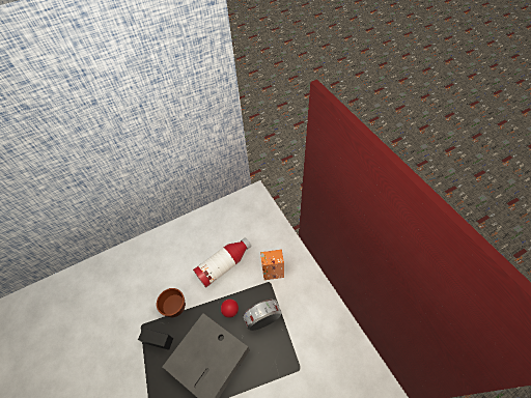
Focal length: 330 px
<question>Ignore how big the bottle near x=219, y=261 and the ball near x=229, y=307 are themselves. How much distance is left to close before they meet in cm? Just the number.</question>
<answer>5.8</answer>
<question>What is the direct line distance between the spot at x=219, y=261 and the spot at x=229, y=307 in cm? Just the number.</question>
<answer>11.5</answer>
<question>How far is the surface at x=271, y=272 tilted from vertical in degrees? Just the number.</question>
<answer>0</answer>
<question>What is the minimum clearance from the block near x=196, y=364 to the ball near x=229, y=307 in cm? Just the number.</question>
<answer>2.5</answer>
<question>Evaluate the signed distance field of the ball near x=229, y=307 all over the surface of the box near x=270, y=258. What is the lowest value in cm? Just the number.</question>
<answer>9.0</answer>
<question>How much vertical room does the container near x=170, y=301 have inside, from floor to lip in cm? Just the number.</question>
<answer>3.0</answer>
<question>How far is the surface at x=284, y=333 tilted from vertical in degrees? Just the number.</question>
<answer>87</answer>
